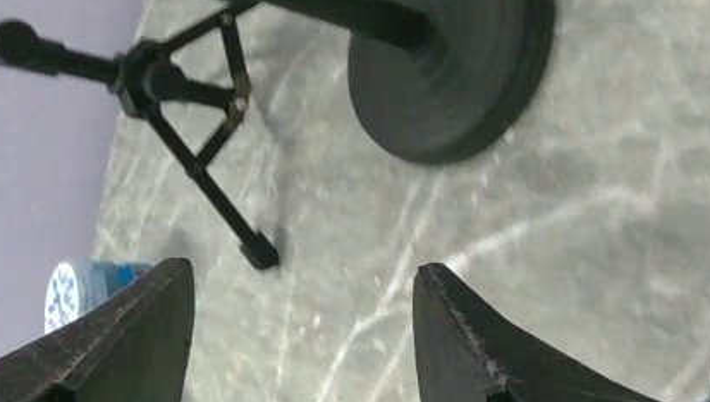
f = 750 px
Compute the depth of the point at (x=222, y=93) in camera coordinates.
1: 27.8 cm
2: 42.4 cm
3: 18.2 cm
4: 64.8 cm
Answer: 2
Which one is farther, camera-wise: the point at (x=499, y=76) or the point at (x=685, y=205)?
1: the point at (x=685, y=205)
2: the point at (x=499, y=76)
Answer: 2
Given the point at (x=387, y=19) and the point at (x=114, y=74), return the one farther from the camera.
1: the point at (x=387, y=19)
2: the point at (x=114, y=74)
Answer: 2
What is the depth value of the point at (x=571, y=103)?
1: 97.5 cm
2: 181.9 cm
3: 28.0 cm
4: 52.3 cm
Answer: 3
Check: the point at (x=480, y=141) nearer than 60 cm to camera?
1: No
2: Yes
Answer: 2
